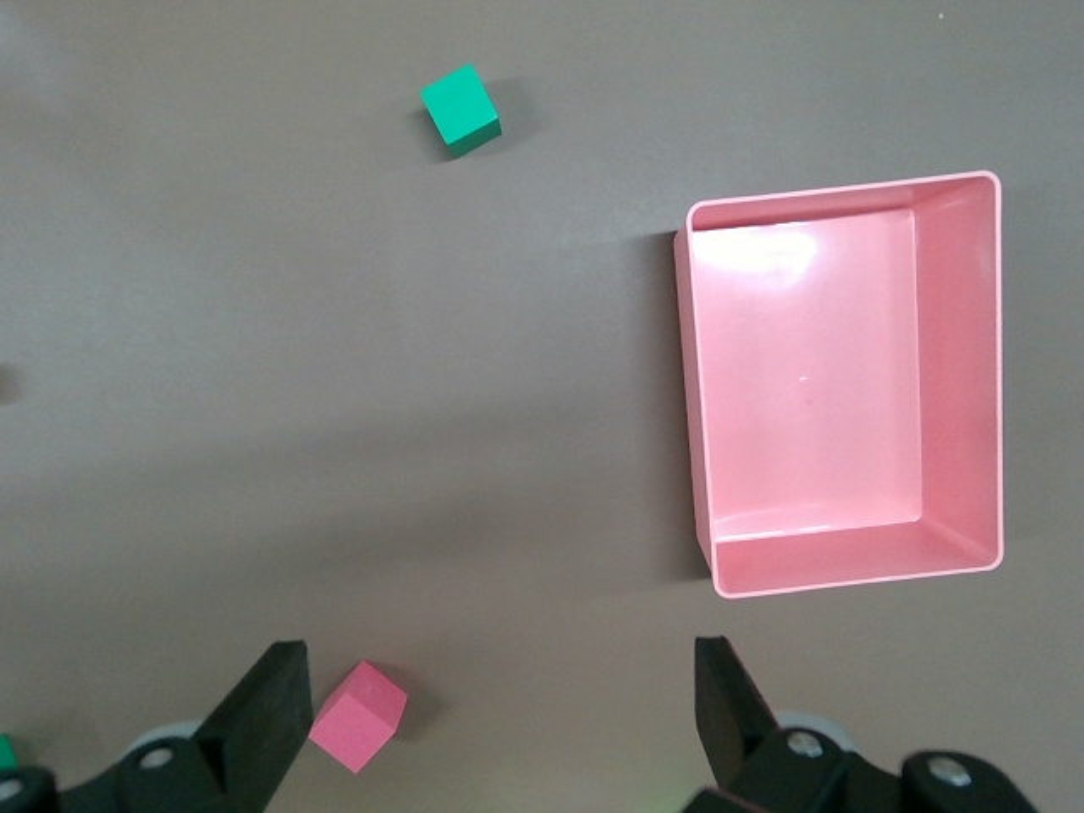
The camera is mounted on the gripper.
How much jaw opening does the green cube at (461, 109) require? ~0.050 m
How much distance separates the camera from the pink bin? ~0.603 m
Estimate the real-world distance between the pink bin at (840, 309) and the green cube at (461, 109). ~0.380 m
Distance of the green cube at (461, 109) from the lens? ~0.532 m
